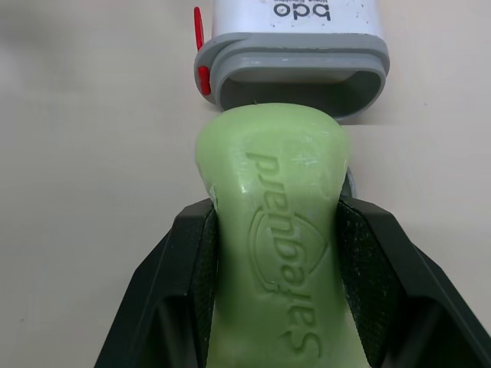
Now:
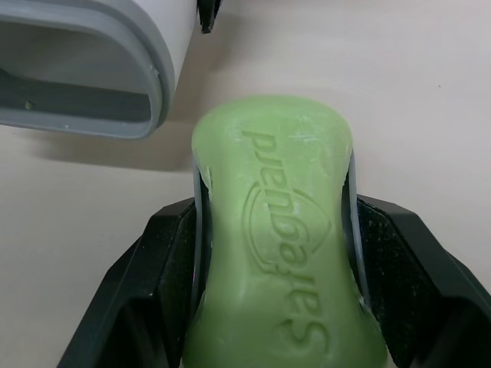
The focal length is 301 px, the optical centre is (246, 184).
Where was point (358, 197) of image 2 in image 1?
on the gripper
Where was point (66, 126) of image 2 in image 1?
moved
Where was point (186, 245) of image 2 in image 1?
on the gripper
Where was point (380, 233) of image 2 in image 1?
on the gripper
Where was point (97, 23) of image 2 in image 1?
moved
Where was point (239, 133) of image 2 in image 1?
moved
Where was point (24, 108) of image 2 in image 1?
moved
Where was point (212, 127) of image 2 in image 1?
moved
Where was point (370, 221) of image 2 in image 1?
on the gripper
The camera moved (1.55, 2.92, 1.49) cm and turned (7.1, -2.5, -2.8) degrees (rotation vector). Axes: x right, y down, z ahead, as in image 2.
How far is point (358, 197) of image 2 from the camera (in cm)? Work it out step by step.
Match in image 1: it moves with the camera, so can't triangulate
Estimated depth: about 8.6 cm
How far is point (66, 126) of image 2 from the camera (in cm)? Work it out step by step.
Match in image 1: it moved, so can't triangulate
Estimated depth: about 8.2 cm
